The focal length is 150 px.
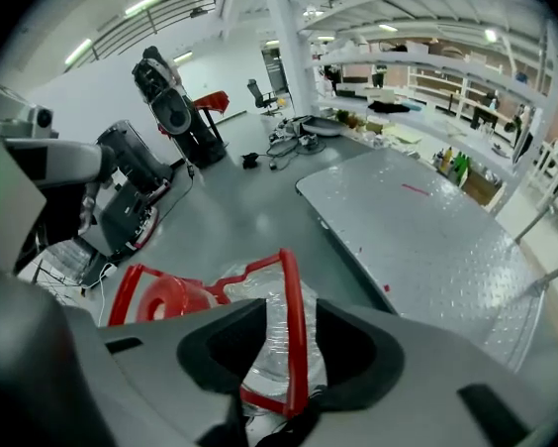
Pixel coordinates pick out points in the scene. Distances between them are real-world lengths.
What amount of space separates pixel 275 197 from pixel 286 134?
0.97 metres

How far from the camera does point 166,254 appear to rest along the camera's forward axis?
0.93 metres

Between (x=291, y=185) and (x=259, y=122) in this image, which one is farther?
(x=259, y=122)

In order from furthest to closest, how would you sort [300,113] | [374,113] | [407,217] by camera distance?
[300,113]
[374,113]
[407,217]

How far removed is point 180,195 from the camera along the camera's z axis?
1.44 m

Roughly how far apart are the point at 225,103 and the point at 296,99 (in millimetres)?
922

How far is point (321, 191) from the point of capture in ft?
1.97

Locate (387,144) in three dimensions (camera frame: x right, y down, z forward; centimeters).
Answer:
(109.1, -82.5, 120.3)

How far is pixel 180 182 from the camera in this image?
1.69 m

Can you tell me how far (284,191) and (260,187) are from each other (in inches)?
8.15

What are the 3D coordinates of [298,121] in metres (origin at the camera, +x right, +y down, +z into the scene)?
(0.191, -1.086, 1.405)

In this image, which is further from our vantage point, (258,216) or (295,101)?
(295,101)

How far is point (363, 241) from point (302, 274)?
30.1cm

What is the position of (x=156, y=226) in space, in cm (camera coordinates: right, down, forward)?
(-116.5, 2.0, 121.3)

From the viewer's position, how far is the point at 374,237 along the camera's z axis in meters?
0.41

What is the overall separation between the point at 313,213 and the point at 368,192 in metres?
0.33

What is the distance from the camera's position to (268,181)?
3.611 ft

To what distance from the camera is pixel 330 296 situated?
51.7 cm

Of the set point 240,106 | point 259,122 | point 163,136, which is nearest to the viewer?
point 163,136

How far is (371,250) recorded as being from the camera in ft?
1.27

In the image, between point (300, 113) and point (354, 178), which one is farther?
point (300, 113)

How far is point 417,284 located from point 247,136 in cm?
252.4

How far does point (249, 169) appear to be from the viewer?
131.7cm
